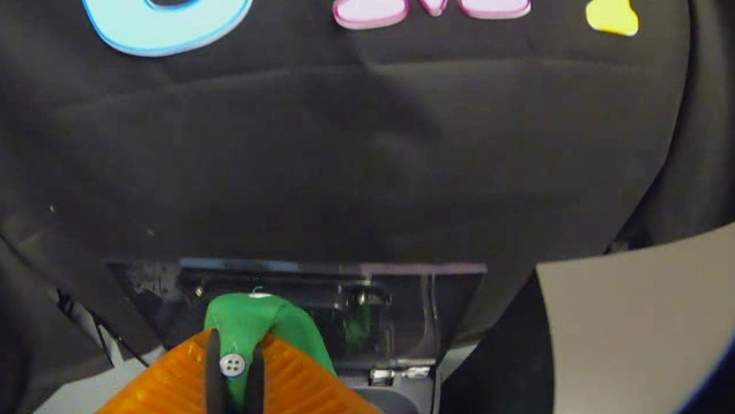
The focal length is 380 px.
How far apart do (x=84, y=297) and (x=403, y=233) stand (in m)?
0.904

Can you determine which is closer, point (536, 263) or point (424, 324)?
point (424, 324)

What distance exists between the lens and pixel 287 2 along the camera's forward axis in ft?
1.554

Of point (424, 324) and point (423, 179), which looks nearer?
point (424, 324)

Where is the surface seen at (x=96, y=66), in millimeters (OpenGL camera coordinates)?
(-432, 269, -464)

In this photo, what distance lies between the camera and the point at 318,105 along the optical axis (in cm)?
59.6

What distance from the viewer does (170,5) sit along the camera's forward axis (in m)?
0.433

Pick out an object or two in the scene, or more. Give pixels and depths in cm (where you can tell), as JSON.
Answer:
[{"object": "soft green garment", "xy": [259, 326]}, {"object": "glossy washing machine lid", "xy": [402, 297], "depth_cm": 32.9}, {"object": "white button", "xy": [231, 364]}]

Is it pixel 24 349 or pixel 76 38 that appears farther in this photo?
pixel 24 349

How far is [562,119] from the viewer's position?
27.26 inches

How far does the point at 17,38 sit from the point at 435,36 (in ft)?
2.393

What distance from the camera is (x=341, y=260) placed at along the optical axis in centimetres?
84.8

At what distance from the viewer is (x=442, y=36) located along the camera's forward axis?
0.551 m

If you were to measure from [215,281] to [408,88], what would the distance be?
46.6 centimetres

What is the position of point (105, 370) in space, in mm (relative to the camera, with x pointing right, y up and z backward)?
(-854, -716, -997)

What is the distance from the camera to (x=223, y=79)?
53.4 centimetres

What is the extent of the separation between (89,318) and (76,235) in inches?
19.92

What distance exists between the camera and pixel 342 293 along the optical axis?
32.0 cm
